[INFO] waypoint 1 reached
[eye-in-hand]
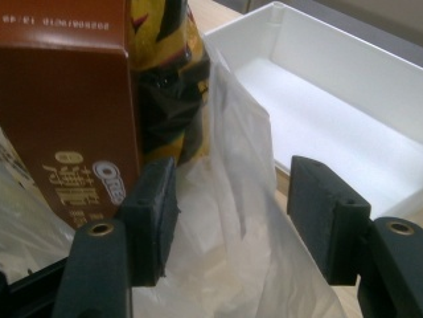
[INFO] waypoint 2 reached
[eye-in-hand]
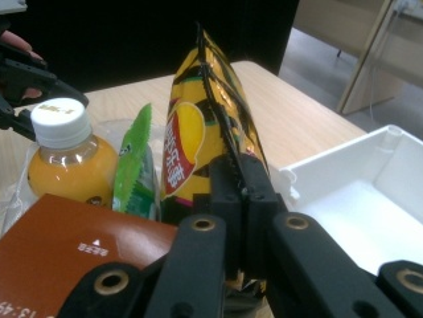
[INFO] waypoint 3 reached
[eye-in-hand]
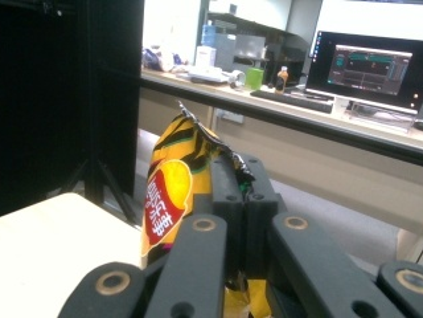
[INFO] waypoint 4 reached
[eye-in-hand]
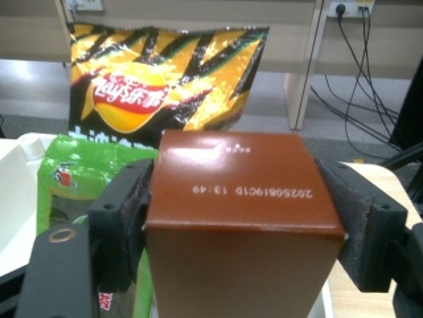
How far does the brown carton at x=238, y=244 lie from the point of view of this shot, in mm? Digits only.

75

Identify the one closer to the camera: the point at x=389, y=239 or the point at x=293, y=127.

point at x=389, y=239

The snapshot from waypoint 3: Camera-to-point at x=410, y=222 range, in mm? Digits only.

1318

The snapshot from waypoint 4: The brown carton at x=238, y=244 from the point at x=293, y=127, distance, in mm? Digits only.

1633

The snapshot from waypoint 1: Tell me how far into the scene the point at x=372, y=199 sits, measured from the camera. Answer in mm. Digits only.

311

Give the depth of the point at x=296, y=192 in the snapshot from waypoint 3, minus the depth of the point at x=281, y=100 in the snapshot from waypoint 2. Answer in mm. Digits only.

1694

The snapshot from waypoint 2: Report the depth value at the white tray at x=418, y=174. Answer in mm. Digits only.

333

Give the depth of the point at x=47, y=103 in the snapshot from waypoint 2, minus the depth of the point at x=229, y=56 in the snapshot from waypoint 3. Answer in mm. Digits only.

-4936

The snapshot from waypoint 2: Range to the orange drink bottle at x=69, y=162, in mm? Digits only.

175

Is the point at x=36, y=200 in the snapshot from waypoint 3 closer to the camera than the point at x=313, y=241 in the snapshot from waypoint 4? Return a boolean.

false

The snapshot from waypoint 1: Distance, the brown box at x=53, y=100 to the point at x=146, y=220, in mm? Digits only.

72

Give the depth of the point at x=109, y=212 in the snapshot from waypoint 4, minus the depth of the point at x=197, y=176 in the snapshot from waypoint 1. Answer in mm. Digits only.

-186

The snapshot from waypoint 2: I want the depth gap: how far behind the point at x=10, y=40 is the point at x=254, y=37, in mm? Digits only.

1207

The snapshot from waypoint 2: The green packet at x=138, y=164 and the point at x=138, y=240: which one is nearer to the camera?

point at x=138, y=240

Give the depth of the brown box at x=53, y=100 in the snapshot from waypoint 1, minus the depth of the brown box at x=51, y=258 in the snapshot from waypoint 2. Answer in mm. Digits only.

32

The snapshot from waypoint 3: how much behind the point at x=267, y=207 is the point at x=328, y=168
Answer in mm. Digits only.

1364

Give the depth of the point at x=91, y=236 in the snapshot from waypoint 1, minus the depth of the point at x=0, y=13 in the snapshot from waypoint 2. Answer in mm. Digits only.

-181

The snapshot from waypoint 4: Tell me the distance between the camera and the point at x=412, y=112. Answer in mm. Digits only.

1119

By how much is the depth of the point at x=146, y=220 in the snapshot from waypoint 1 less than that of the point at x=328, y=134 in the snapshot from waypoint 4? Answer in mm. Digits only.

1527

